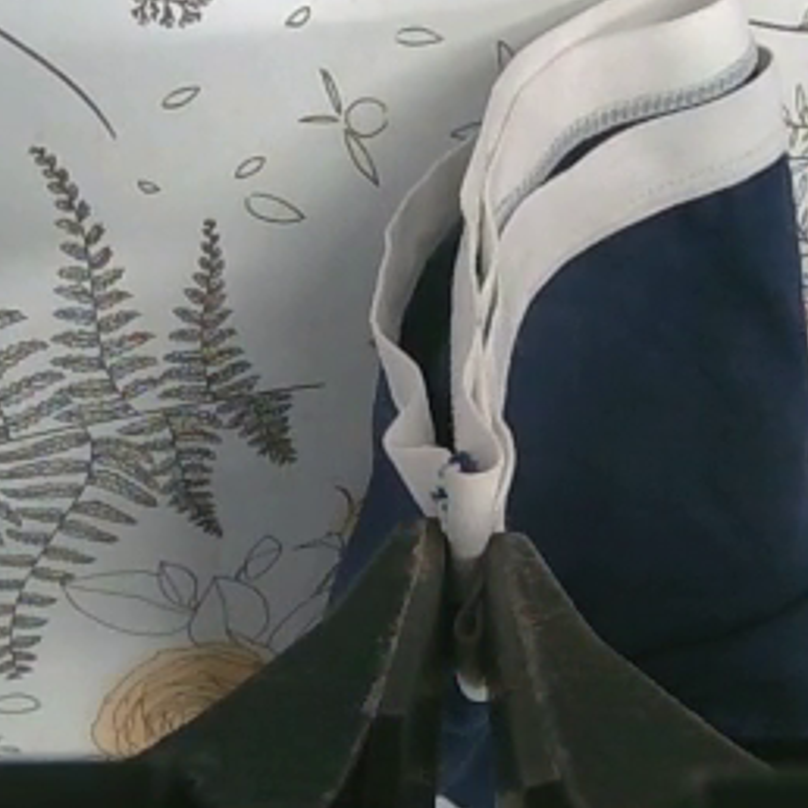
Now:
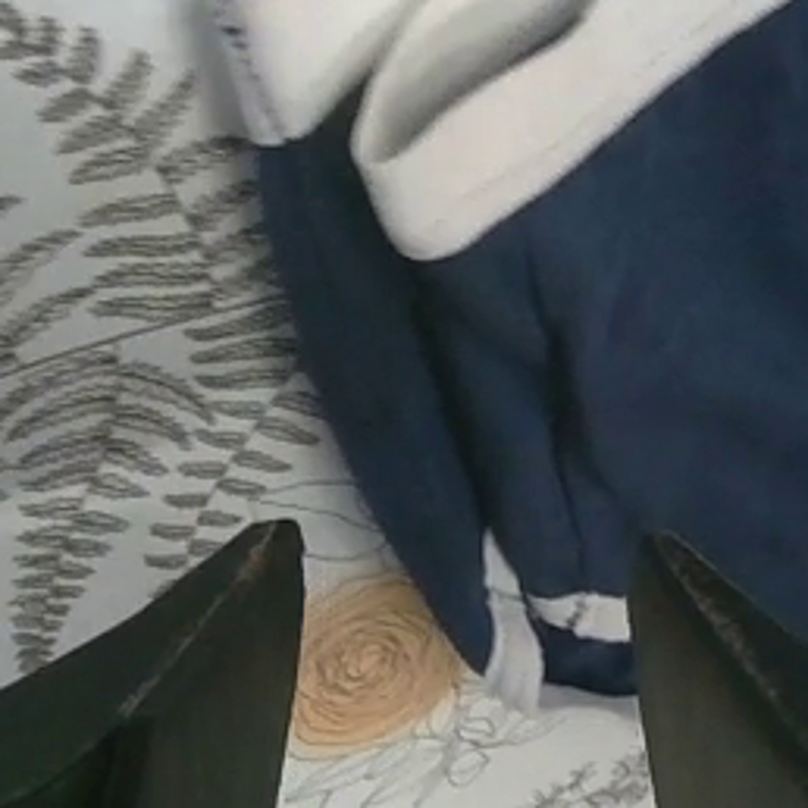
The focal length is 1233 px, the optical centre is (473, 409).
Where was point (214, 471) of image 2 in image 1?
[26, 562]
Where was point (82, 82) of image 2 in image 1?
out of view
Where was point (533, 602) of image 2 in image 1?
hidden
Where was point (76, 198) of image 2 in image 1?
out of view
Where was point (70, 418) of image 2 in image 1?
out of view
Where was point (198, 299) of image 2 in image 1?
out of view
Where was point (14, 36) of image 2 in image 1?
out of view
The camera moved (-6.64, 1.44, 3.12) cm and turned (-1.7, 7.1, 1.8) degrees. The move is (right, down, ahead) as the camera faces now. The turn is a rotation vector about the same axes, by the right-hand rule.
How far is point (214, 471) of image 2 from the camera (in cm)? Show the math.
In image 1: (26, 562)
Lens distortion: small
With the camera's turn undone = (26, 562) rotated by (1.7, -7.1, -1.8) degrees = (-149, 549)
Disparity in x = -149 - 214 = -363 px
Pixels from centre = -149 - 473 = -622 px
Depth = (focal length * move right - pixels from centre * move ahead) / disparity = (1233 * (-6.64) - (-622) * 3.12) / (-363) = (-8187.12 - (-1940.64)) / (-363) = -6246.48 / (-363) = 17.2 cm
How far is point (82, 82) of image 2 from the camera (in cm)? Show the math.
In image 1: out of view, so can't triangulate
Estimated depth ~ 13.5 cm
